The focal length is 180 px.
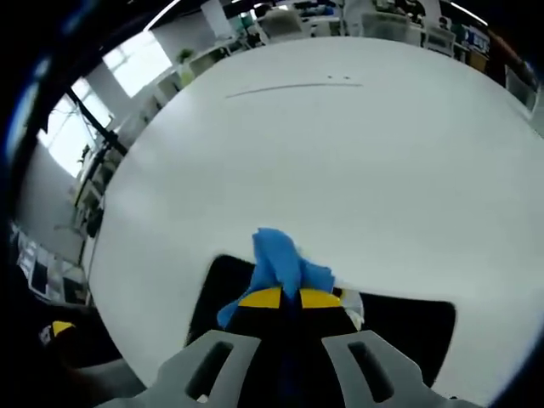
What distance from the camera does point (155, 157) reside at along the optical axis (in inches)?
12.55

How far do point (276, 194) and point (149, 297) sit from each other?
0.211 m

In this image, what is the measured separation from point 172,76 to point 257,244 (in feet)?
15.838

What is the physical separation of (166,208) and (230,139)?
0.141m

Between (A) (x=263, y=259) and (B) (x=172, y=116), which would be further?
(B) (x=172, y=116)

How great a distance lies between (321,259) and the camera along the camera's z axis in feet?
0.451

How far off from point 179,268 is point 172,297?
3.6cm

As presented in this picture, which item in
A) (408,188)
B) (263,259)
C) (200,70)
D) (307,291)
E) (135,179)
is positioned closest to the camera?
(307,291)

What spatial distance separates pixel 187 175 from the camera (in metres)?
0.240

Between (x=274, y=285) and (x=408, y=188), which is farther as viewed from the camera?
(x=408, y=188)

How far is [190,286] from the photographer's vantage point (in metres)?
0.156

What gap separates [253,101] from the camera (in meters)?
0.292

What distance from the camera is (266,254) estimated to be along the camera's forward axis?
4.72 inches

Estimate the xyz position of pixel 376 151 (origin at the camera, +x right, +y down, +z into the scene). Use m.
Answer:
(0.103, -0.062, 0.169)

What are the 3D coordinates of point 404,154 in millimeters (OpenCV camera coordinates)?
(135, -60, 159)

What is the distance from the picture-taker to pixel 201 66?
244.4 cm

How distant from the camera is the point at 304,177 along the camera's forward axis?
179mm
